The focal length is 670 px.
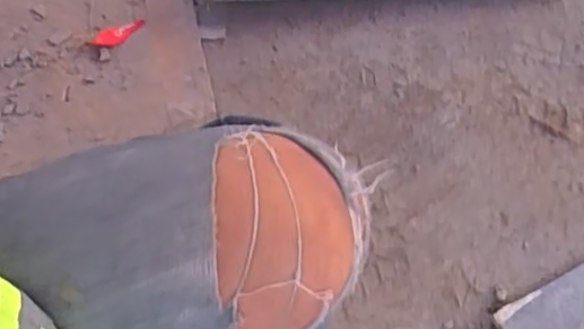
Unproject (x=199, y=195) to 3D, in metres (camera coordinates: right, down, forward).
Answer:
(-0.040, 0.013, 0.296)

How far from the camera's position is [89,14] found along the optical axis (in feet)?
2.847

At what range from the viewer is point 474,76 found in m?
0.812

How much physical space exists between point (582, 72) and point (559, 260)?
0.239m

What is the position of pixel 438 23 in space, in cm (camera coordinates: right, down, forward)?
(18.8, -18.1, 84.0)

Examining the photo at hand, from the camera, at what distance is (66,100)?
0.829 meters

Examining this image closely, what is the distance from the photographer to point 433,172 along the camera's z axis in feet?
2.534

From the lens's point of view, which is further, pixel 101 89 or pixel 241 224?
pixel 101 89

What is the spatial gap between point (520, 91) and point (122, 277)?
0.631m

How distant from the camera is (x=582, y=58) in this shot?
811 mm

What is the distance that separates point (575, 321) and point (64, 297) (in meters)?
0.542

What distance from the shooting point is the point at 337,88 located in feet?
2.685

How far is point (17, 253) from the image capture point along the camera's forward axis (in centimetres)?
31.1

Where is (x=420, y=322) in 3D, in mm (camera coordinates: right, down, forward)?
(136, 165, 716)

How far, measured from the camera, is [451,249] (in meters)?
0.740

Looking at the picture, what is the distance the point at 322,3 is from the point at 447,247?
1.109ft

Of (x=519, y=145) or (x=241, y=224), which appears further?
(x=519, y=145)

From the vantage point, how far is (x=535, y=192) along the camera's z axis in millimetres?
760

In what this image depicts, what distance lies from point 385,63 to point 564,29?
0.767ft

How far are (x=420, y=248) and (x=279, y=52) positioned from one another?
295 mm
